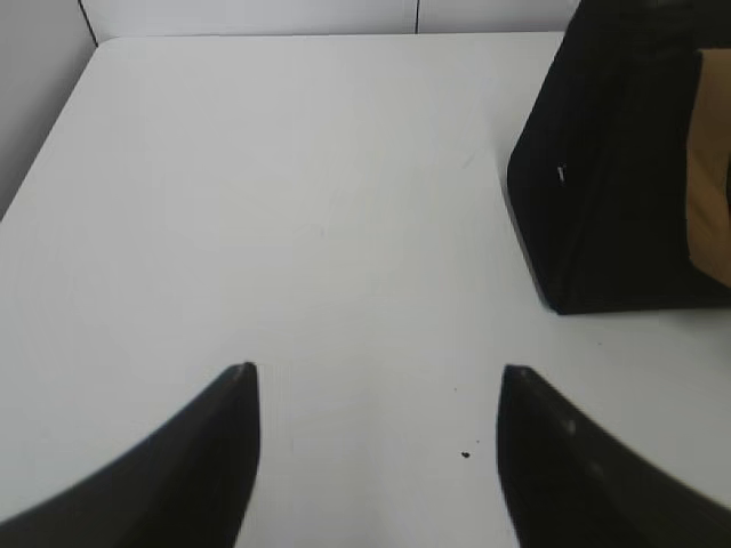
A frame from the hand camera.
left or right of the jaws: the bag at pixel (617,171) right
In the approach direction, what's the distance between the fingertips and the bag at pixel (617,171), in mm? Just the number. 218
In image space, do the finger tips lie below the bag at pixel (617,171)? yes
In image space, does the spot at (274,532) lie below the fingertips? yes
